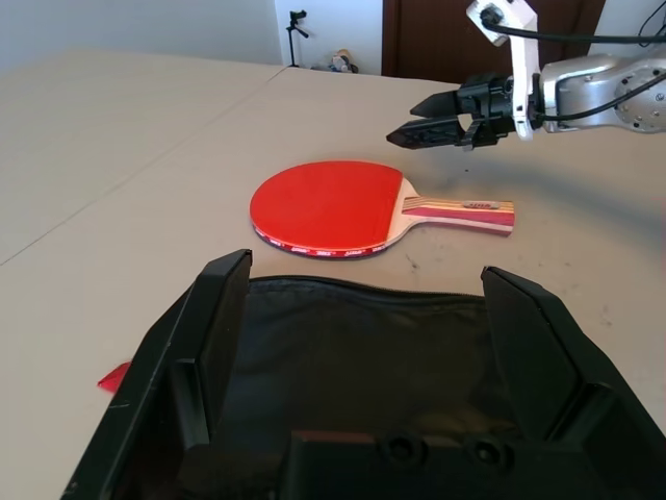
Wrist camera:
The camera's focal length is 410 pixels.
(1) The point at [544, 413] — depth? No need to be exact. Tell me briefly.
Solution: Estimated at 3 inches.
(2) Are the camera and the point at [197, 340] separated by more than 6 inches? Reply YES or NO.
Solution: NO.
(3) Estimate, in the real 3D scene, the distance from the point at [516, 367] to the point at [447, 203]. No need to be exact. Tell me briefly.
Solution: Just about 12 inches.
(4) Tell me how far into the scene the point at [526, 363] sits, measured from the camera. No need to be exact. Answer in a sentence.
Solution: The point at [526, 363] sits about 4 inches away.
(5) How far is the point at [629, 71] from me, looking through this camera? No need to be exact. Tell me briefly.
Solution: Close to 12 inches.
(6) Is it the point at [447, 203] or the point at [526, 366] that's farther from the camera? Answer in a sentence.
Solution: I'd go with the point at [447, 203].
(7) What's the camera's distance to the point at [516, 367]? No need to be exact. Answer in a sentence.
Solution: The point at [516, 367] sits about 4 inches away.
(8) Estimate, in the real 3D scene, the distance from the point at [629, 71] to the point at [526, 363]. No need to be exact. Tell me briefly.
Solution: About 12 inches apart.
